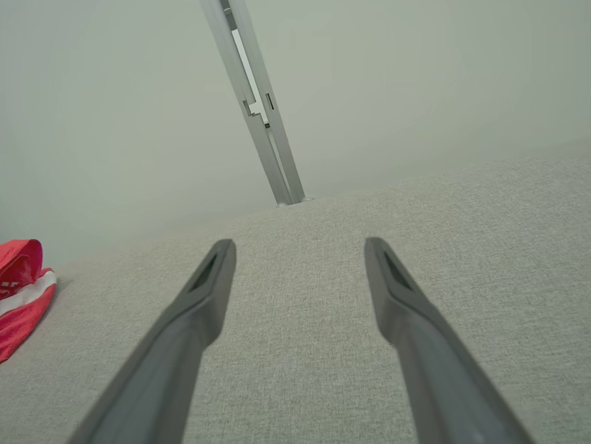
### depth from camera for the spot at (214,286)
86mm.

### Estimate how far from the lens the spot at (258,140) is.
753mm.

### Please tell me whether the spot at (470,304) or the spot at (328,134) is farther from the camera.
The spot at (328,134).

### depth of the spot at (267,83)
689mm.

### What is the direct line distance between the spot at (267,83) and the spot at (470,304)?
600mm.

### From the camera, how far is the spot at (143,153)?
793mm.

